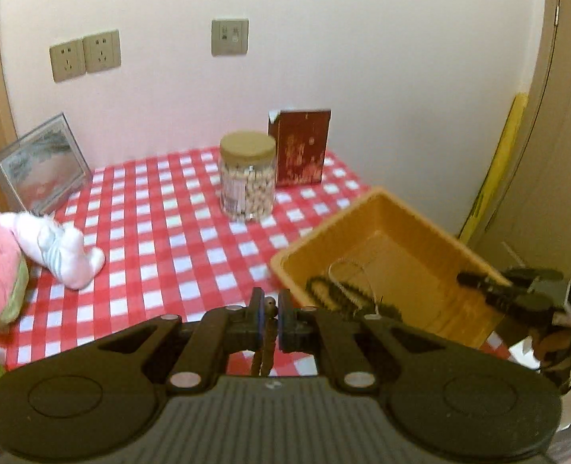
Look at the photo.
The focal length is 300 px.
Measured from the camera, point column 506, row 264 is fifty-five inches away.
From the viewpoint of this photo, point column 320, row 39 is twenty-five inches away.
The direct distance between point column 309, row 183 and point column 365, row 261 works out to ten inches.
